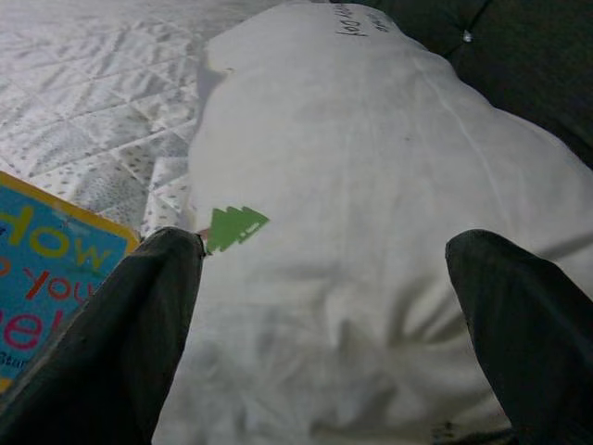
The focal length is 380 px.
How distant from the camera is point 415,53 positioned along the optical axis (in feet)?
1.192

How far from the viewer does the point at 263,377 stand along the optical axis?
0.734 feet

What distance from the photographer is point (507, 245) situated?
0.282 feet

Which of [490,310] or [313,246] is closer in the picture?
[490,310]

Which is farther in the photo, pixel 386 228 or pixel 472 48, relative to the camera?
pixel 472 48

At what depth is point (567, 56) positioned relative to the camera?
303 millimetres

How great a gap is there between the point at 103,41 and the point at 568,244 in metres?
0.835

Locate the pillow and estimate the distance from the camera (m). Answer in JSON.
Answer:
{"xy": [370, 232], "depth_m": 0.221}

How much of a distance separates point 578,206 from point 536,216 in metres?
0.029

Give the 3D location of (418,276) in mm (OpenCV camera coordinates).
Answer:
(67, 32, 207)

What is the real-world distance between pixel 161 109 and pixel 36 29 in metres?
0.409

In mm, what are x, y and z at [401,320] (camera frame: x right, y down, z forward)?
(58, 55, 207)

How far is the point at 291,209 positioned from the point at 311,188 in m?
0.020

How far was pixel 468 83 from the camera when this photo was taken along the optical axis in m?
0.429

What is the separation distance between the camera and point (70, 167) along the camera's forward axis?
1.532 feet

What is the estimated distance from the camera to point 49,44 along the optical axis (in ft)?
2.315

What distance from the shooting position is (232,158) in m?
0.295

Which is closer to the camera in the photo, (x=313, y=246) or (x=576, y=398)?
(x=576, y=398)
